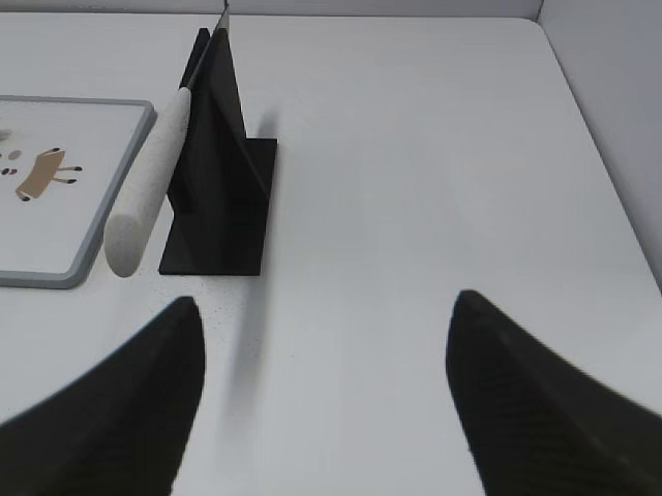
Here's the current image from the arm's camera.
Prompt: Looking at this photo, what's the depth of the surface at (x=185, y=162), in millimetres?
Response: 306

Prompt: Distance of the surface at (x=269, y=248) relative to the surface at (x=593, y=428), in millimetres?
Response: 357

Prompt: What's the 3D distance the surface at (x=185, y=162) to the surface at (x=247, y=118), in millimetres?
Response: 221

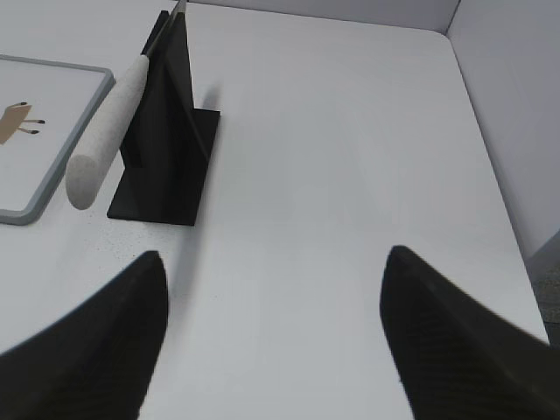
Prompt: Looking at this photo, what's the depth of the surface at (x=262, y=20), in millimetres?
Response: 616

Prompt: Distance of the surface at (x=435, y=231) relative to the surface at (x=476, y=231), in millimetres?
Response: 41

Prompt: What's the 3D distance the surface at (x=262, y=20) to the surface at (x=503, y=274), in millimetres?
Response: 453

